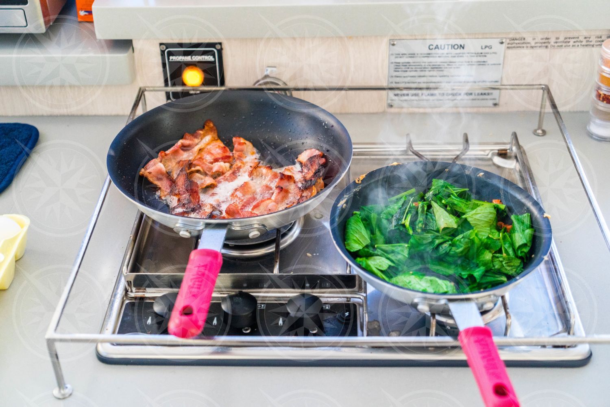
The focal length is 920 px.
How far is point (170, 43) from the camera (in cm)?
119.7
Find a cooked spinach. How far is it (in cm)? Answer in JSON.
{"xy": [438, 240], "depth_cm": 96.7}
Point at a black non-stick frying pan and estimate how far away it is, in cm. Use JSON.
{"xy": [230, 119], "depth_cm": 117.3}
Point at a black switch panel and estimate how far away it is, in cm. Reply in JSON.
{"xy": [261, 326], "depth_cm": 95.3}
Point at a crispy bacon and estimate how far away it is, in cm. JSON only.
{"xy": [229, 177], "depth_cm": 110.0}
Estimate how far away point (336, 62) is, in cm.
121.7
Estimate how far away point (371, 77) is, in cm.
122.8
